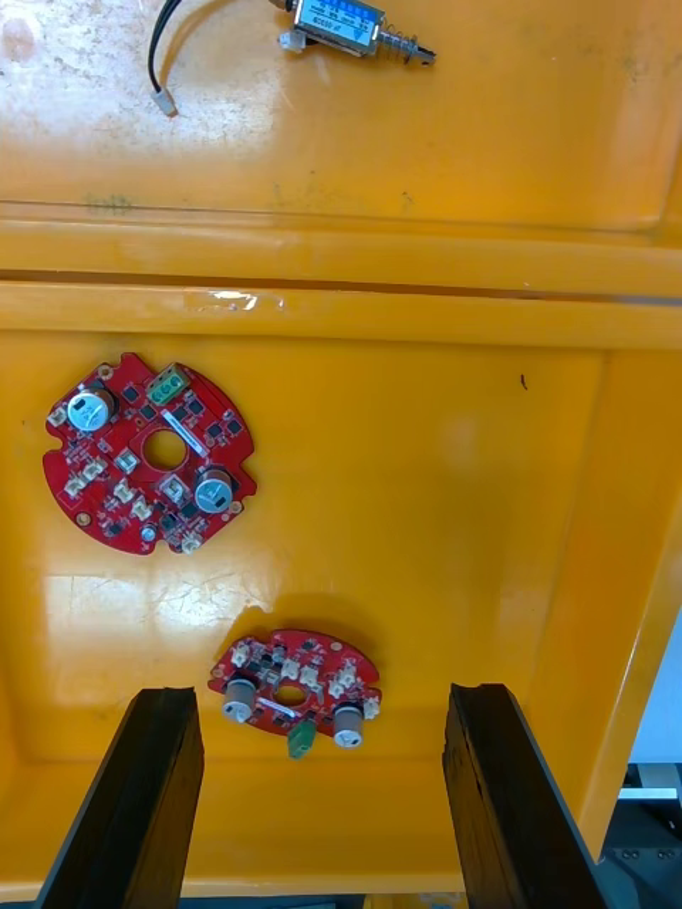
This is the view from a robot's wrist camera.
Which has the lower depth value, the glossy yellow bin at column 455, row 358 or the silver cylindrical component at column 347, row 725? glossy yellow bin
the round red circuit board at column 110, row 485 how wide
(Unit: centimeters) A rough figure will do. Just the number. 9
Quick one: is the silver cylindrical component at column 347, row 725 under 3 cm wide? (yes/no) yes
